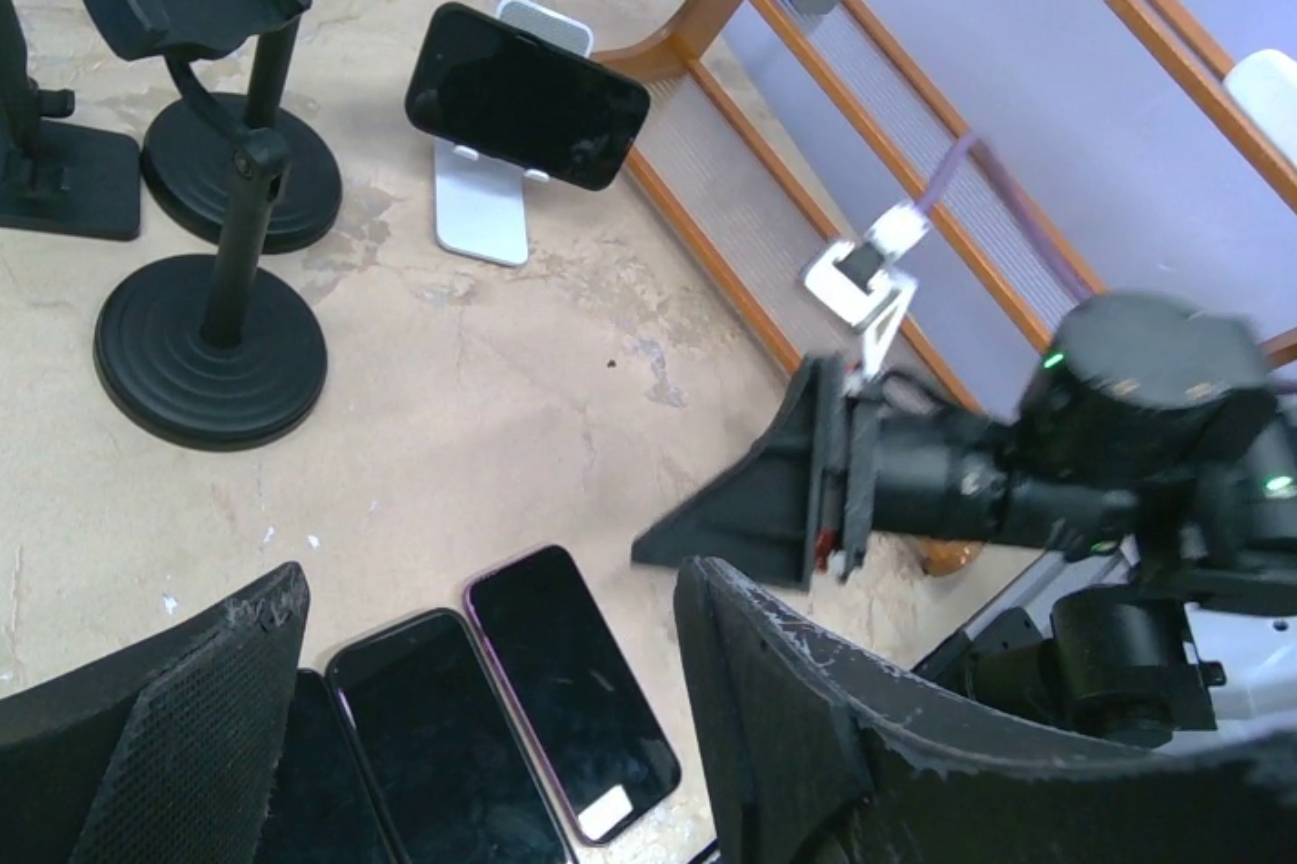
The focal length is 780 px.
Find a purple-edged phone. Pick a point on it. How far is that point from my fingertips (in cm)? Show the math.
Where the fingertips would meet: pixel (507, 576), depth ≈ 14.8 cm
Purple-edged phone: pixel (561, 664), depth ≈ 41.3 cm
Forward = object depth − fingertip depth = 41.3 − 14.8 = 26.5 cm
Right of the fingertips ≈ 1.4 cm
Down from the fingertips ≈ 9.1 cm
Distance = √(forward² + right² + down²) = √(26.5² + 1.4² + 9.1²) = 28.1 cm
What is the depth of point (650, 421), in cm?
53.4
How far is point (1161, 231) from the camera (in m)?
0.64
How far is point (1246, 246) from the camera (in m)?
0.60
